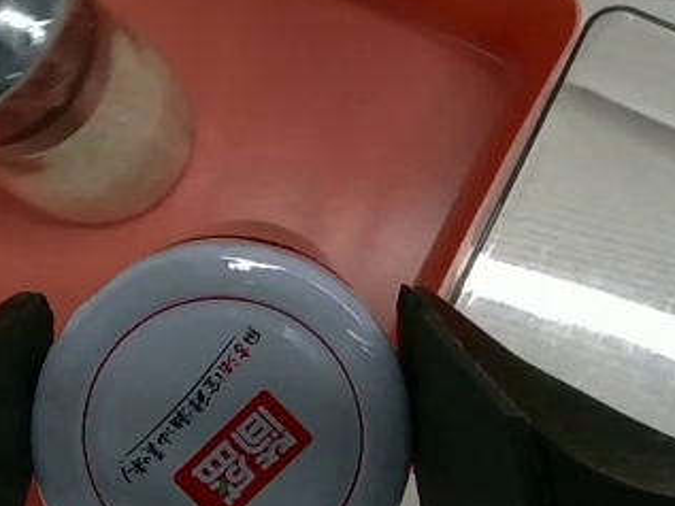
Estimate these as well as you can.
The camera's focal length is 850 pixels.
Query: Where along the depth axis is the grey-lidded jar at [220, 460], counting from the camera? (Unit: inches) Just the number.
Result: 5
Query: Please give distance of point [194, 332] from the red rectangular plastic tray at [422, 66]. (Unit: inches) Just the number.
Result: 7
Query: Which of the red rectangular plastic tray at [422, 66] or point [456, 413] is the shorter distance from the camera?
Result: point [456, 413]
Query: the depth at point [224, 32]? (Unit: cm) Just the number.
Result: 28
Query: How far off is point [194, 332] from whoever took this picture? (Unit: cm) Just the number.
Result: 13
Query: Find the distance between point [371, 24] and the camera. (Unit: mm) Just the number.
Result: 277
